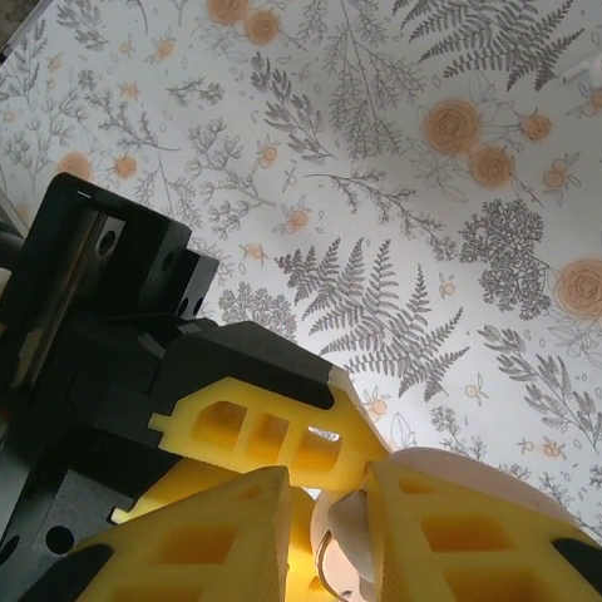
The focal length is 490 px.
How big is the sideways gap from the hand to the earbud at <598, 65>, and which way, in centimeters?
Right by 18.8 cm.
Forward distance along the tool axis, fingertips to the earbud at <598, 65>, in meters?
About 0.292 m.
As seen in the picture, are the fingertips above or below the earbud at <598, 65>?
Below.
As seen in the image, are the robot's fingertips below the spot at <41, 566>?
No.
